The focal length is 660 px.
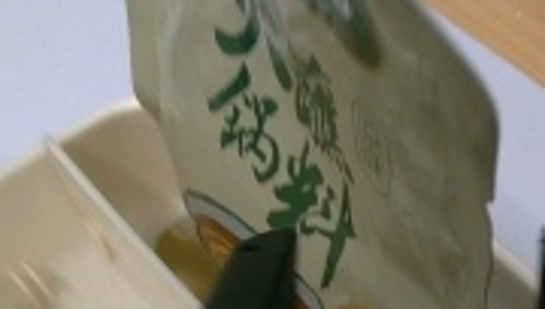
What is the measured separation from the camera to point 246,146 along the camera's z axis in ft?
0.458

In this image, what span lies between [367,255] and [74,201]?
112 millimetres

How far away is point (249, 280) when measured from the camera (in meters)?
0.087

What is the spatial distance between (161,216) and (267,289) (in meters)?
0.138

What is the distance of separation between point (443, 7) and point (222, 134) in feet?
0.656

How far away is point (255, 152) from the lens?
13.8 centimetres

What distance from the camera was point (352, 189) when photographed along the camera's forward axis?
0.364ft

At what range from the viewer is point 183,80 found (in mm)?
151

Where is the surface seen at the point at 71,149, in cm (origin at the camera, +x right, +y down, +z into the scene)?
(-5.3, 0.0, 18.8)

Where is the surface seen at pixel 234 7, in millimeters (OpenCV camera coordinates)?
(-6, -26, 126)

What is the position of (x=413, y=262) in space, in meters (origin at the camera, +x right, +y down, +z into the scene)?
(0.023, 0.017, 0.103)

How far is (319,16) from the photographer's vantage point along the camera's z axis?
0.322 feet

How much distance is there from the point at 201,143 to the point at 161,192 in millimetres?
67

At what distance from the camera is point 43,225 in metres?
0.195

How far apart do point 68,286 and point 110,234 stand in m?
0.033

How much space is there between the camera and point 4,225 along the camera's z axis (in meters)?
0.186

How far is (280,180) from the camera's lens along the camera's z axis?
0.134 metres
